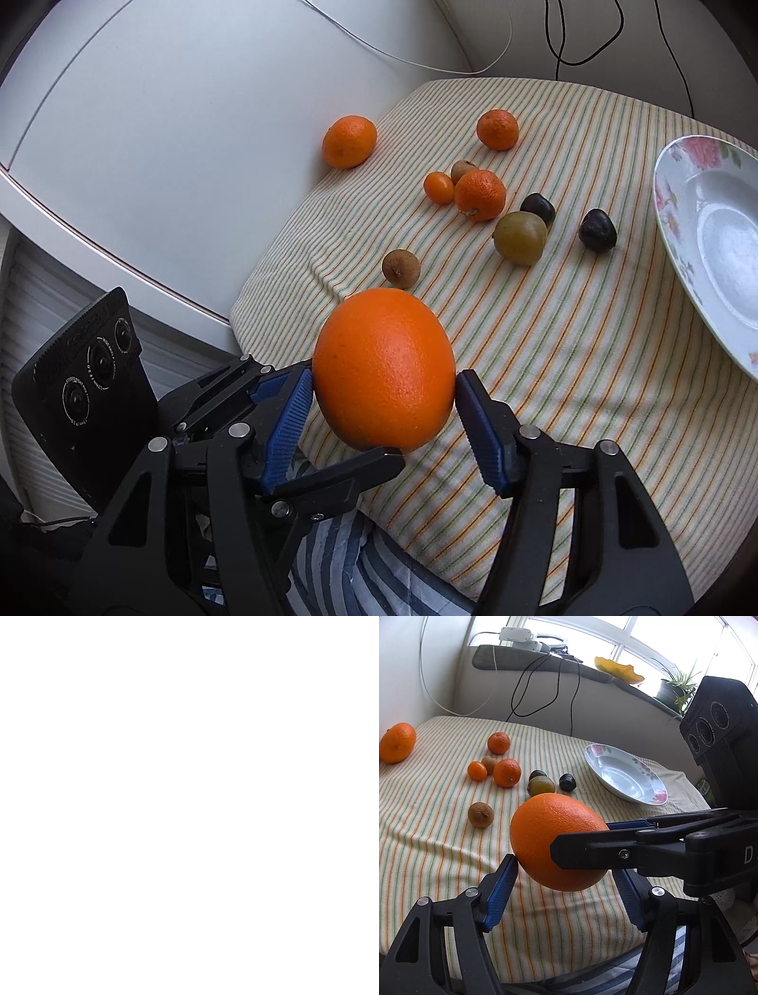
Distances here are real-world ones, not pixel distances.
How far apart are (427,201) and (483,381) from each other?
0.15 meters

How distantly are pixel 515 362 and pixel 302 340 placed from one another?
0.16 metres

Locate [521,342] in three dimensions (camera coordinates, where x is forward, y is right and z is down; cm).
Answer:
(14.4, 7.6, 2.3)

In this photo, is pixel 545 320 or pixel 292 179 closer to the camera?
pixel 545 320

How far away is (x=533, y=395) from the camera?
128 mm

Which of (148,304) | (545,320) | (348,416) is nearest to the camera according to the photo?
(348,416)

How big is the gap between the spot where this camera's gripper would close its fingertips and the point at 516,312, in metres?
0.09

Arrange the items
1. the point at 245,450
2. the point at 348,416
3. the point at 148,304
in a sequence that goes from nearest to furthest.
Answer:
the point at 245,450, the point at 348,416, the point at 148,304

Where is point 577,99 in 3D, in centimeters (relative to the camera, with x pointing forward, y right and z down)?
(19.0, 19.8, -20.2)

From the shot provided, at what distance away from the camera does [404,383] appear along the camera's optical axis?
0.10 meters

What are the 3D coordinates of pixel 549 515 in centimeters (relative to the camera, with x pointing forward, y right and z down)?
(4.2, 3.6, 4.6)

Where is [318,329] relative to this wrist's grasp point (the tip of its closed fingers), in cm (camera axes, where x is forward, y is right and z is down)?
(9.6, -5.0, -1.3)

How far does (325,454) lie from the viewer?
178 millimetres

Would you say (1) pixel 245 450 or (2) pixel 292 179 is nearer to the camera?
(1) pixel 245 450

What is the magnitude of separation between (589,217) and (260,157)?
0.34m

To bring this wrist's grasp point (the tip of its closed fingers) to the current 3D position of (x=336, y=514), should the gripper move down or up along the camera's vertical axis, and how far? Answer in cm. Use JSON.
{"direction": "down", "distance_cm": 3.5}

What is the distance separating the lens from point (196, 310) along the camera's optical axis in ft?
1.06

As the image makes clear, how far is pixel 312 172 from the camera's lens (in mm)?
351

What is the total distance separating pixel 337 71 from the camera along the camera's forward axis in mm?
296

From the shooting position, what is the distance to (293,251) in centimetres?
30.5

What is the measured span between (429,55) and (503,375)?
49.1 cm

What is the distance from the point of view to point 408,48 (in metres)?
0.33

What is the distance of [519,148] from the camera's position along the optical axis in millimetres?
208

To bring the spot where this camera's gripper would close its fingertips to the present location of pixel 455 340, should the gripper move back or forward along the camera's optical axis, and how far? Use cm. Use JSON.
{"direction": "forward", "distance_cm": 3.7}

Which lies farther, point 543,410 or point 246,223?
point 246,223

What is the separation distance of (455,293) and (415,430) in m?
0.10

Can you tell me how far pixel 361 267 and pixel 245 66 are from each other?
27.9cm
